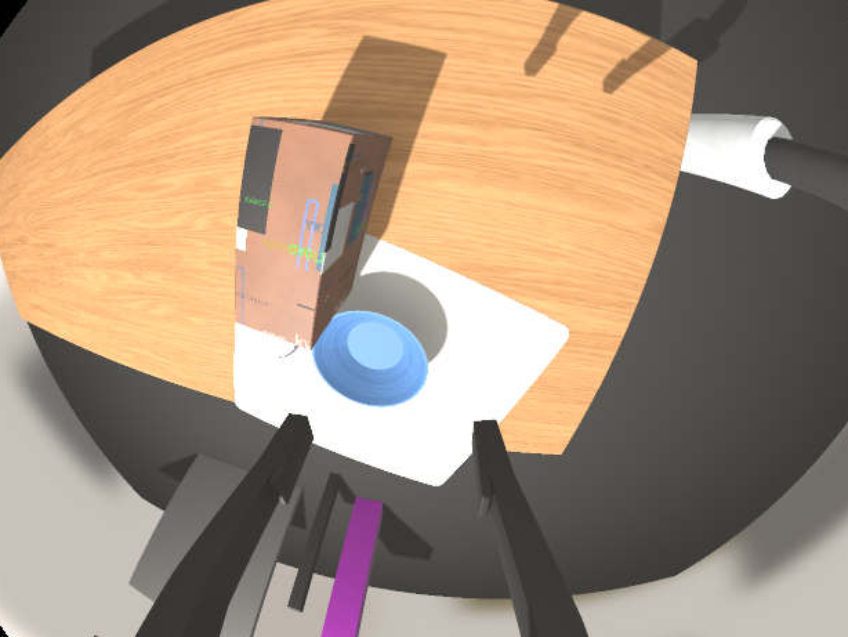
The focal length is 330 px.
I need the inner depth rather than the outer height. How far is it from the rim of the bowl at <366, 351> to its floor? Roughly 3 cm
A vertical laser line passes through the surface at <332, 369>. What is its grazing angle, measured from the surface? Roughly 42°
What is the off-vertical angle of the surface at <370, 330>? Roughly 90°
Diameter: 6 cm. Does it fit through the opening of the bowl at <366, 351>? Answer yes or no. Yes
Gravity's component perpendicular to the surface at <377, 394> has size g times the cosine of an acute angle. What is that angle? Roughly 48°
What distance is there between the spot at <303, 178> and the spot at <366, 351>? Roughly 22 cm
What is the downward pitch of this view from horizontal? Roughly 59°
